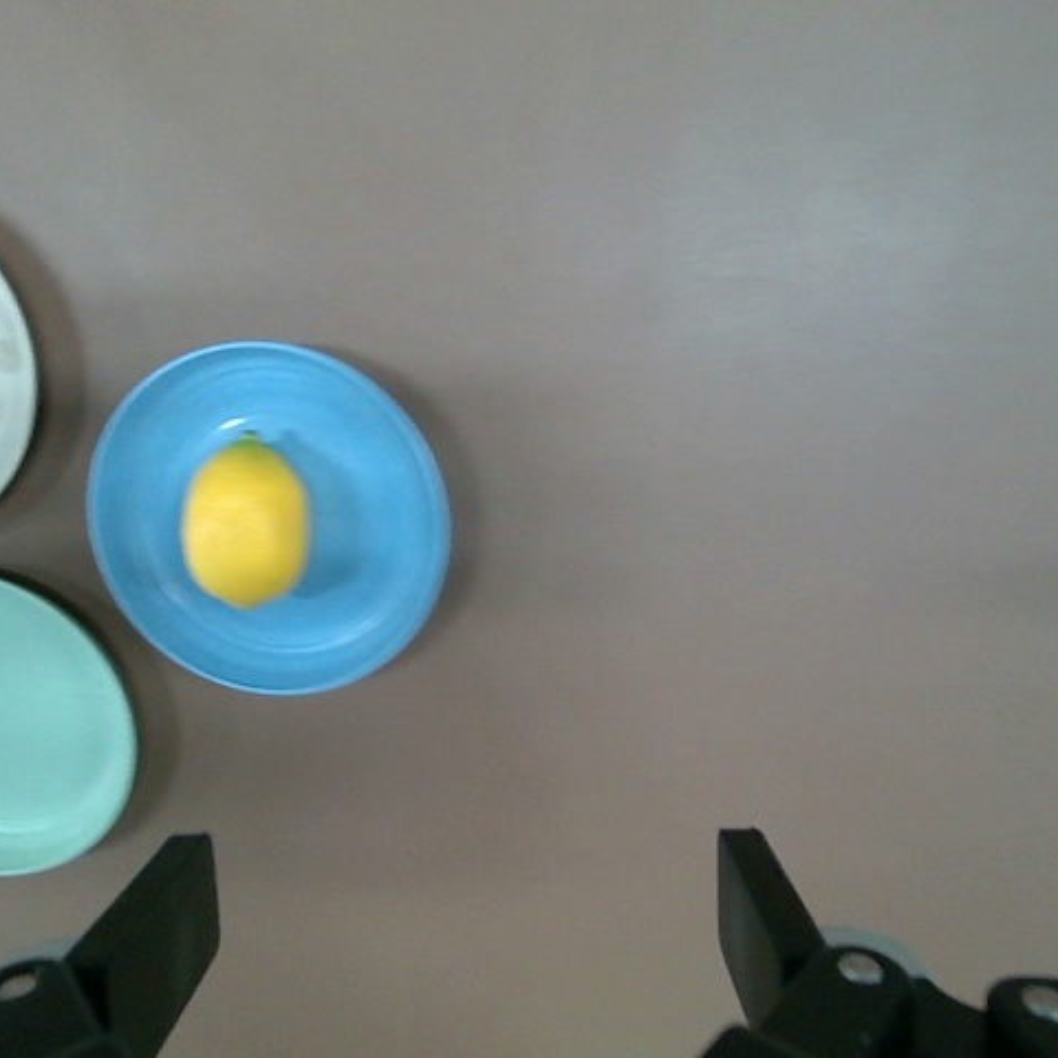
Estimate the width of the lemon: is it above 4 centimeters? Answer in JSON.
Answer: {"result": true}
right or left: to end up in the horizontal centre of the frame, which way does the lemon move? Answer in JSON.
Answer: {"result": "right"}
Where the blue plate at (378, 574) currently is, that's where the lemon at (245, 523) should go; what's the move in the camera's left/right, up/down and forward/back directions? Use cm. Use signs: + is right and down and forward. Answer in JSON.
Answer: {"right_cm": 5.7, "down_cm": 2.8, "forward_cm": 5.5}
